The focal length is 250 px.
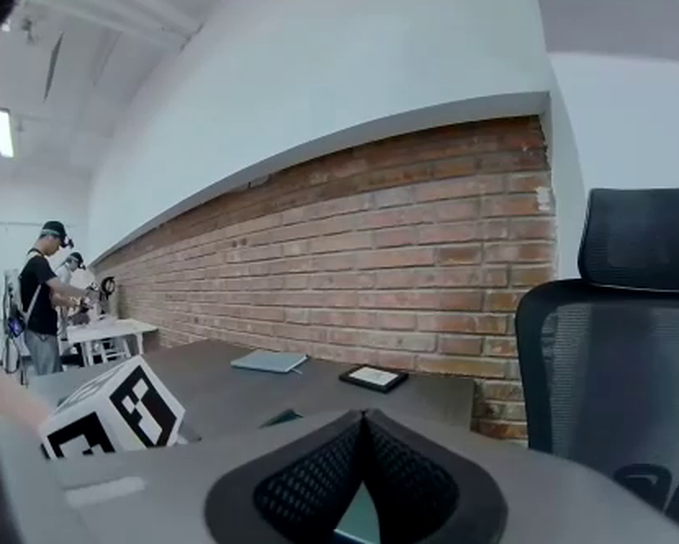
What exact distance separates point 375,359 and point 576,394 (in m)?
0.528

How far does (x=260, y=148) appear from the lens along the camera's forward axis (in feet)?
2.542

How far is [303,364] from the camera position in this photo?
0.765m

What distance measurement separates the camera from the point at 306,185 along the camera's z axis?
84.0 cm

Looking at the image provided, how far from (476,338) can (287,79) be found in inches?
39.06

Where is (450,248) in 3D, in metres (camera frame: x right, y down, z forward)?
(0.283, -0.064, 0.592)

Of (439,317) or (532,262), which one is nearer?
(532,262)

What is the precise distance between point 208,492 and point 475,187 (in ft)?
2.263

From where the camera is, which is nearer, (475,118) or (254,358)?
(475,118)

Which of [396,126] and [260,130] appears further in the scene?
[260,130]

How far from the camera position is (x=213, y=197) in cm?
108.1

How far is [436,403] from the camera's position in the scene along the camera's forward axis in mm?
462

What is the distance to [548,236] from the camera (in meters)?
0.464

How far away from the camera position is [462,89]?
0.443m

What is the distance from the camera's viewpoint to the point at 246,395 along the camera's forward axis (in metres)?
0.559

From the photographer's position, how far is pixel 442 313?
60.1cm

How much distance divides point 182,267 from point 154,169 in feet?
2.211

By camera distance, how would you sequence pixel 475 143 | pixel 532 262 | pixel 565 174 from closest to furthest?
pixel 565 174 → pixel 532 262 → pixel 475 143

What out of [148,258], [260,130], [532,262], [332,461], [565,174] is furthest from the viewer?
[148,258]

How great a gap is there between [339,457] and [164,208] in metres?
1.541

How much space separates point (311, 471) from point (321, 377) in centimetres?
63.8

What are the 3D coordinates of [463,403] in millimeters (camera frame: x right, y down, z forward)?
(263, 282, 444)

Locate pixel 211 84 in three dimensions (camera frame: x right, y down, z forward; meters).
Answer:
(-0.650, -0.935, 1.020)
